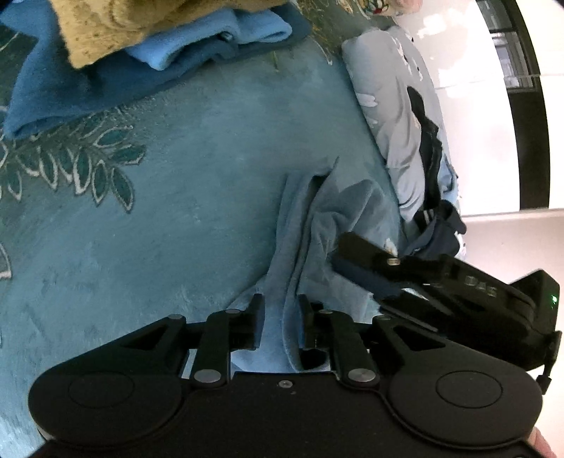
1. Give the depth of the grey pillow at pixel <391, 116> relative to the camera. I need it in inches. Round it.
16 inches.
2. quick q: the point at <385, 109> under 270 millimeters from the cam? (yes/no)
No.
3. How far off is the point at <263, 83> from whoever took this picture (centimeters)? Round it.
24 centimeters.
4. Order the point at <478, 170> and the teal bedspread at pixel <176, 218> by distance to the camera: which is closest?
The teal bedspread at pixel <176, 218>.
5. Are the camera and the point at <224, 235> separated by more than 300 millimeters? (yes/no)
No.
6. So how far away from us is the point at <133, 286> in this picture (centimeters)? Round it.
14 centimeters.
